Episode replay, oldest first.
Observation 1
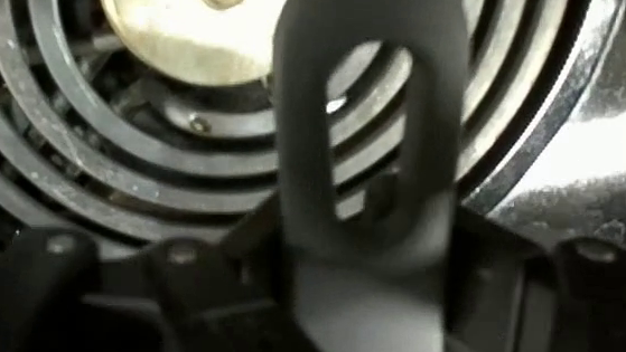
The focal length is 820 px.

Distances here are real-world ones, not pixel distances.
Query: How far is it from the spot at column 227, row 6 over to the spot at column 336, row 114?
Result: 2.0 inches
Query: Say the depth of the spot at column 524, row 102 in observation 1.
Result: 10.4 inches
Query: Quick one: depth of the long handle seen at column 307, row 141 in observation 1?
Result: 5.1 inches
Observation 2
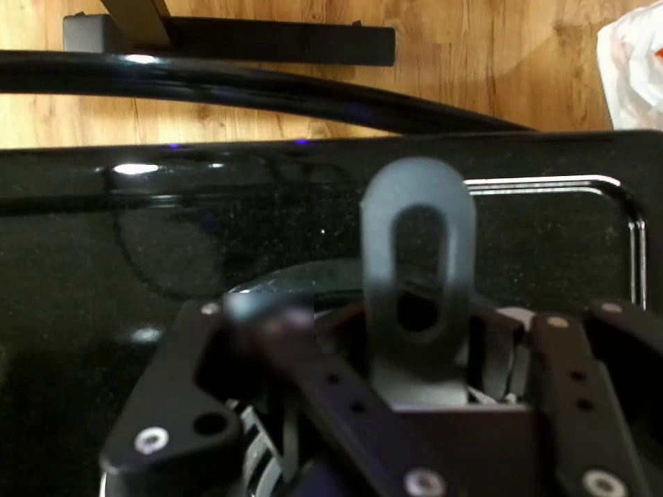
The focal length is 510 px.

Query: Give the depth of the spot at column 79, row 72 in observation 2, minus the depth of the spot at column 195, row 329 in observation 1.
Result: 7.1 inches
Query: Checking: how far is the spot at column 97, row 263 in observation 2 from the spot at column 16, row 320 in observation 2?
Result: 1.8 inches
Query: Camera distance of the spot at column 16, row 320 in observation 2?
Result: 8.7 inches
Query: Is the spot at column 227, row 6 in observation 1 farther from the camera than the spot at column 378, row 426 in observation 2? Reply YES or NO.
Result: YES
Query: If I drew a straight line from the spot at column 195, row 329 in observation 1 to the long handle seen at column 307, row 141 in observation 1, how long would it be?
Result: 1.5 inches
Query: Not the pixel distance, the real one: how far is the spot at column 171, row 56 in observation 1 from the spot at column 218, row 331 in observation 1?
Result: 5.2 inches
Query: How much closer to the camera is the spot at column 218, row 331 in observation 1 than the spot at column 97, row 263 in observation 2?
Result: 4.9 inches
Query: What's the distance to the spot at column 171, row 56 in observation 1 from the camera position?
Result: 8.7 inches
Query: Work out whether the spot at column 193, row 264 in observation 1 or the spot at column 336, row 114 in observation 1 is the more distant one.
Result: the spot at column 336, row 114 in observation 1
